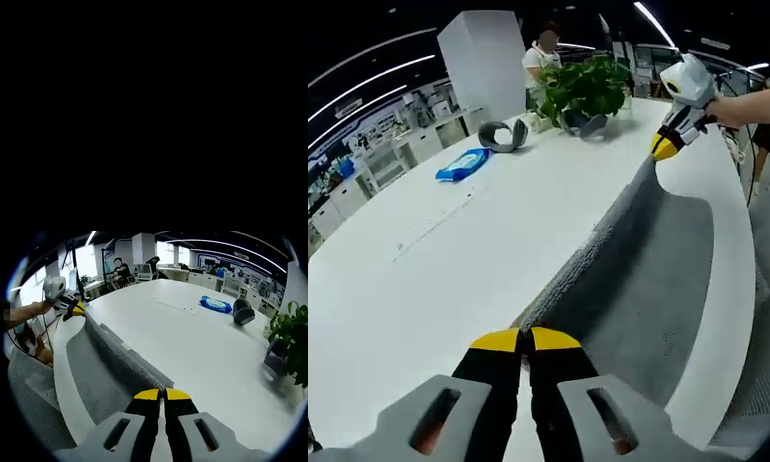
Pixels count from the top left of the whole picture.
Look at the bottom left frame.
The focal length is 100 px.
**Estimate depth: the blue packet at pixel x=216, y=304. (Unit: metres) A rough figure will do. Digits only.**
0.44

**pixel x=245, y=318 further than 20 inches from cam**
Nope.

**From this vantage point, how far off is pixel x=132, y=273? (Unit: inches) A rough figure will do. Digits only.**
108

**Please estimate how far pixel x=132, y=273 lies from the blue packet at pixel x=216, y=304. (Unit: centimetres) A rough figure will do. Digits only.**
337

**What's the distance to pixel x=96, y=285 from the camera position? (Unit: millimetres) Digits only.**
1581

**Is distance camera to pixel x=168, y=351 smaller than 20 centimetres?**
Nope.

